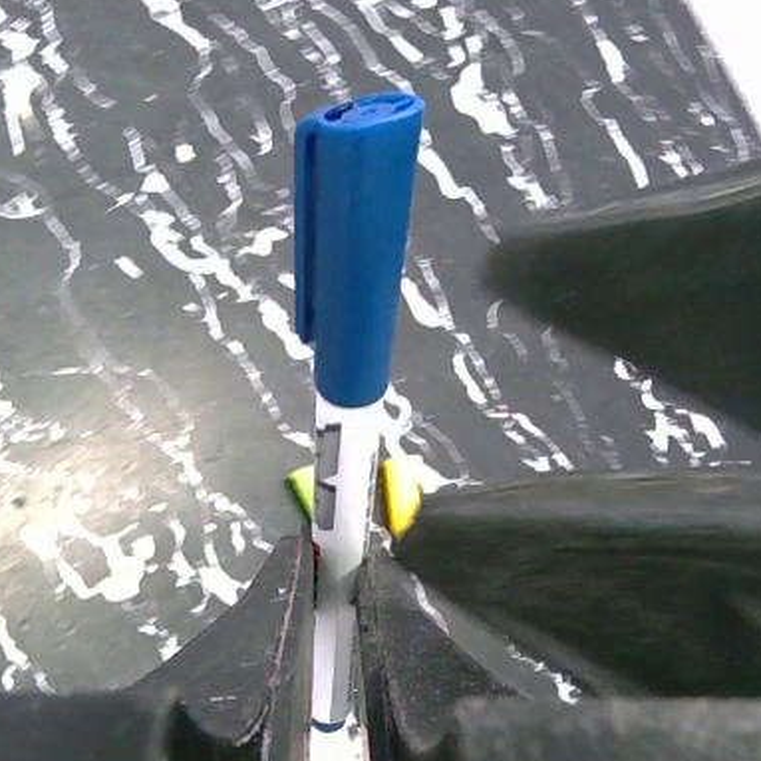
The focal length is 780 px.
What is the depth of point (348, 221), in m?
0.091
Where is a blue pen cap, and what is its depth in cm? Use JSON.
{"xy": [356, 148], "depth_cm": 8.5}
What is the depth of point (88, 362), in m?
0.283
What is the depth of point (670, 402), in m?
0.430
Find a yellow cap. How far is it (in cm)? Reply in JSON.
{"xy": [402, 471], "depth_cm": 32.8}
